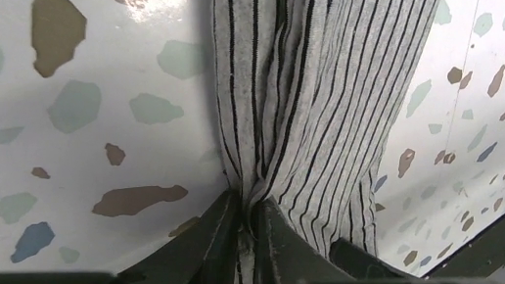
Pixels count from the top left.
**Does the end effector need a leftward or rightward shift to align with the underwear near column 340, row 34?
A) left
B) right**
B

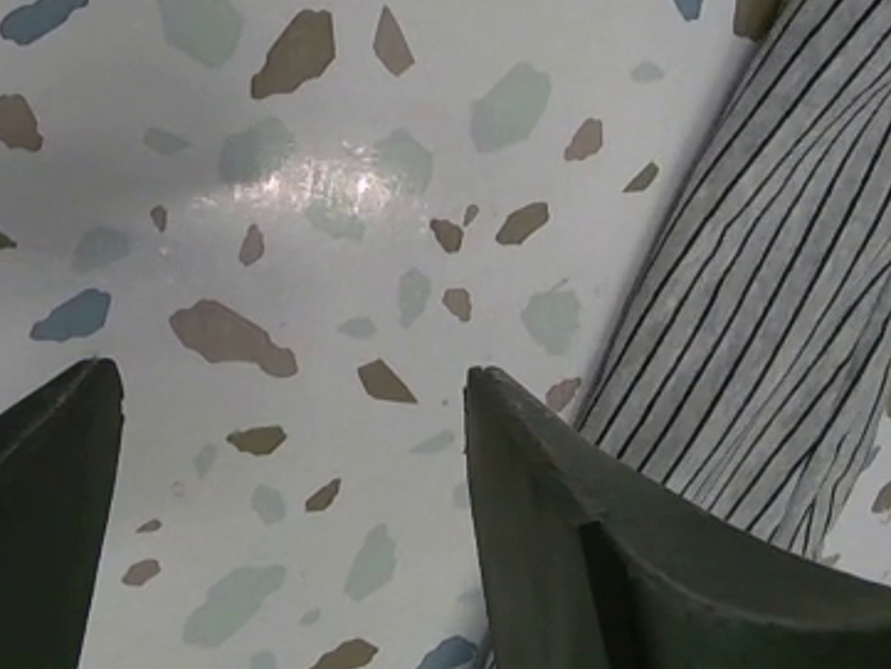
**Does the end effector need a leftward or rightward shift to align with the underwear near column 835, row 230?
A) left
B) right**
B

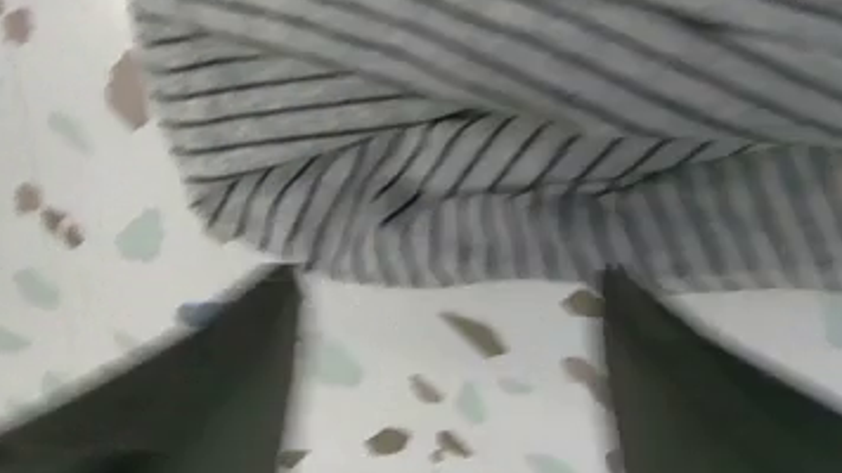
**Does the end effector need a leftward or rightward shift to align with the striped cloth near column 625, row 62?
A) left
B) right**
B

